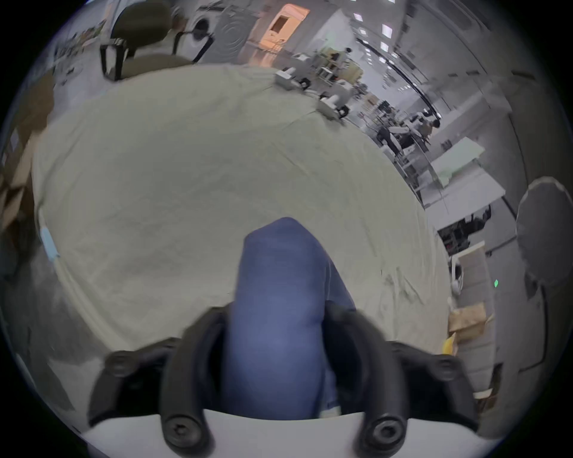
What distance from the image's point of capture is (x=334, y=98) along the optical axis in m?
0.541

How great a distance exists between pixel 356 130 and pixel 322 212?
71.5cm

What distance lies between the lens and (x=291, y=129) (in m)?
0.368

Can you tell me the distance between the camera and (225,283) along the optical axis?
16.6cm

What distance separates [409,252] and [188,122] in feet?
2.166

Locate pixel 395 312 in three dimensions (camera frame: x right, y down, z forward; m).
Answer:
(0.242, 0.184, 0.297)

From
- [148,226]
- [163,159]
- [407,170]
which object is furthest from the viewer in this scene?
[407,170]

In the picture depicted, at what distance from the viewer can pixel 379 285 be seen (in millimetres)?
296

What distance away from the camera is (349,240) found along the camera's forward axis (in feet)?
0.978

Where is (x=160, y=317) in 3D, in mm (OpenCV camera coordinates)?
(-119, 83, 117)

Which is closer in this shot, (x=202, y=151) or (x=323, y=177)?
(x=202, y=151)

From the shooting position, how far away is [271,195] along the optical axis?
0.248 meters

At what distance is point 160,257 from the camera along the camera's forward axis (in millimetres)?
140

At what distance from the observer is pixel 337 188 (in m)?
0.351

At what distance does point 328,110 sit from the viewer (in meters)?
0.552

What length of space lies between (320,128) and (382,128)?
4.022 metres

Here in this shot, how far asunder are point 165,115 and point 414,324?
2.481ft

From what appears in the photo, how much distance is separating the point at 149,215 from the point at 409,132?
4552 mm

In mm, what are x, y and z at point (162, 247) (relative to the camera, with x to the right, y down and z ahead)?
(-129, 19, 145)

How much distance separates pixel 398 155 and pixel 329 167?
4214 millimetres

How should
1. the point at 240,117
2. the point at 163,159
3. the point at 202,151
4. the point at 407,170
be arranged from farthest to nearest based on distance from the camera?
the point at 407,170 → the point at 240,117 → the point at 202,151 → the point at 163,159

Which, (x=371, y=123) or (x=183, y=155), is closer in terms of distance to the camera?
(x=183, y=155)

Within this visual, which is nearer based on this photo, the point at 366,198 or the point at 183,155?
the point at 183,155
